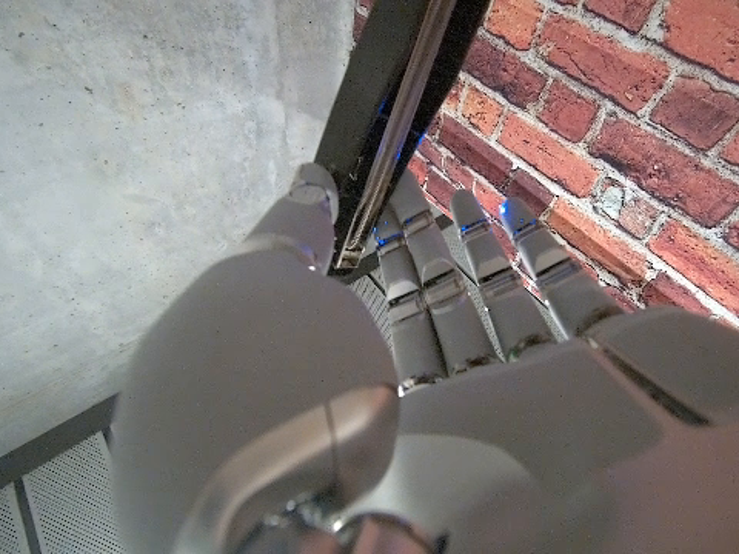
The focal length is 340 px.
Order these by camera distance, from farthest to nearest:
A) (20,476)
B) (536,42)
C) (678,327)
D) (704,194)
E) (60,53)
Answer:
(20,476)
(60,53)
(536,42)
(704,194)
(678,327)

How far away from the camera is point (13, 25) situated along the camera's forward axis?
0.578 metres

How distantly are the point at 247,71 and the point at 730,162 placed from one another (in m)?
0.866

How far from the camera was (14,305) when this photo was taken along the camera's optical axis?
84.0cm

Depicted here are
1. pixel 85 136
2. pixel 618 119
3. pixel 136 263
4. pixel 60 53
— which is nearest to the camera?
pixel 618 119

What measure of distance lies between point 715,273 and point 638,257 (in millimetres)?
93

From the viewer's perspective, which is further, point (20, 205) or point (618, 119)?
point (20, 205)

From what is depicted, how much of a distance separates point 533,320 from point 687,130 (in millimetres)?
468

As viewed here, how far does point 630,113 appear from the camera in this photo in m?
0.425

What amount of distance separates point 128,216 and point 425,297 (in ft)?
3.019

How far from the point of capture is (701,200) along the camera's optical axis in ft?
1.293

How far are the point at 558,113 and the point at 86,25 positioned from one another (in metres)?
0.758

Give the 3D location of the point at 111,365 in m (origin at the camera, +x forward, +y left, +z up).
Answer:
(1.116, 0.753, -0.243)

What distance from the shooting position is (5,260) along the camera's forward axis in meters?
0.772

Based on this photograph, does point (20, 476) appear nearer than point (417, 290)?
No

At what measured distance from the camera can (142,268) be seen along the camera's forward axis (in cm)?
96.3

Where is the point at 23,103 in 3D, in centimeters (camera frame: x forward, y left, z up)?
(64.0, 55.3, 25.7)

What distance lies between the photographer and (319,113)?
0.973 metres

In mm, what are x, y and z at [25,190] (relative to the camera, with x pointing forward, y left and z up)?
(716, 621, 145)

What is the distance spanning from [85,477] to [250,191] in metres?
0.889

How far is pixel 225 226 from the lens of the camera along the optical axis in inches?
40.65

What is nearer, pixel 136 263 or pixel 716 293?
pixel 716 293

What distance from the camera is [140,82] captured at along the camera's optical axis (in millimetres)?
709
